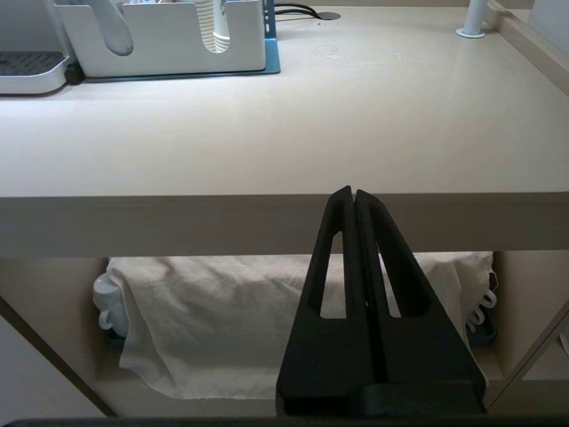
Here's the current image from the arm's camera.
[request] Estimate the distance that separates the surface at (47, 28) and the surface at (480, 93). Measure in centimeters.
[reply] 64.4 cm
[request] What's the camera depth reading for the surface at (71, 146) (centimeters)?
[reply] 47.7 cm
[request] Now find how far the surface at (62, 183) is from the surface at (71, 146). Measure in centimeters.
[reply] 7.4 cm
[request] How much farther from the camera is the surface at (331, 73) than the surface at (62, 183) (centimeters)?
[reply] 18.1 cm
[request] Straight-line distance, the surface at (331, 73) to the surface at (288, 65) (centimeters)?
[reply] 7.4 cm
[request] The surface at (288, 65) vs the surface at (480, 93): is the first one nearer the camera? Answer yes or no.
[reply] No
